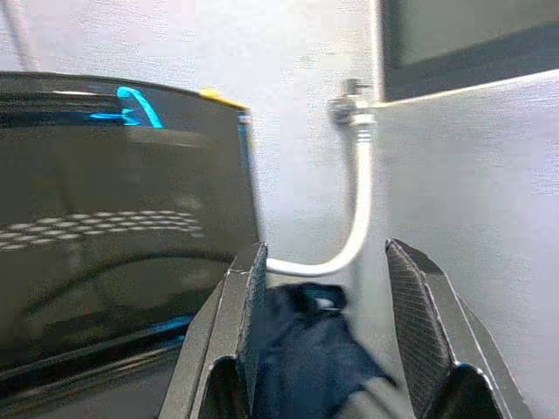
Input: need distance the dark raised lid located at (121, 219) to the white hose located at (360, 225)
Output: 0.370 metres
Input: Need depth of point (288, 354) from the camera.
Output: 0.364 metres
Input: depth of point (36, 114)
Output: 0.337 metres
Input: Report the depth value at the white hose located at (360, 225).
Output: 0.594 metres
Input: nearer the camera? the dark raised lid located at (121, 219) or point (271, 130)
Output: The dark raised lid located at (121, 219)
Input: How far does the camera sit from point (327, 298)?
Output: 0.406 metres
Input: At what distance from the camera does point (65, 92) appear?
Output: 0.345 metres
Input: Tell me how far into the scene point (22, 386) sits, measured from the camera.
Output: 0.352 metres
